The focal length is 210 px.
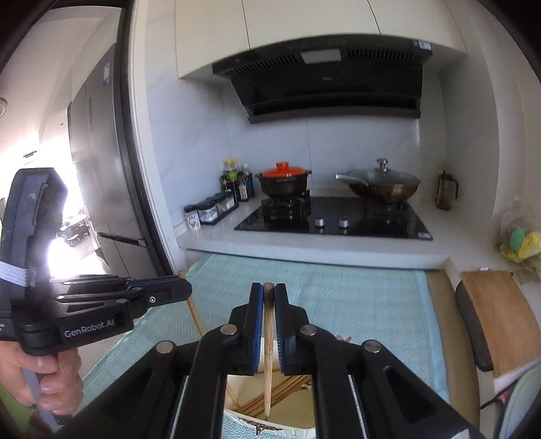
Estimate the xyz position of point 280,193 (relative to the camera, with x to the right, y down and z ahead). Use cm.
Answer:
(5.4, -16.9, 86.0)

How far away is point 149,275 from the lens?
100.2 cm

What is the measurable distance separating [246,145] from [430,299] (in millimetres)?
1163

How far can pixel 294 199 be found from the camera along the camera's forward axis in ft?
2.900

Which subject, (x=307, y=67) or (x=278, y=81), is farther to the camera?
(x=278, y=81)

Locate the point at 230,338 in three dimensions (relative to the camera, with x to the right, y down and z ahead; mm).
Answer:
(-14, 41, 73)

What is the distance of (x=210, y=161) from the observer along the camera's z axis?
1037mm

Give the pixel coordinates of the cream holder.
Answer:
(298,402)

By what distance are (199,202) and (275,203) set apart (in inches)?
14.87

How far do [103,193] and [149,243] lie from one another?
47.5 cm

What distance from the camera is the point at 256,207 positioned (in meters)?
1.055

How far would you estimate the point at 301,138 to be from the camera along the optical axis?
3.362ft

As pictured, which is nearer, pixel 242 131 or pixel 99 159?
pixel 99 159

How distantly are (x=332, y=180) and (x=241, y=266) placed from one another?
27.80 inches

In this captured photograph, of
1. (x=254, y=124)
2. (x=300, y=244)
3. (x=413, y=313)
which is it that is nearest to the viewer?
(x=413, y=313)

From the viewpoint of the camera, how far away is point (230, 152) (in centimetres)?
120.6

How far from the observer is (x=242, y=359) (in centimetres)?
6.7

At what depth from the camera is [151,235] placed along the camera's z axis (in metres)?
0.815
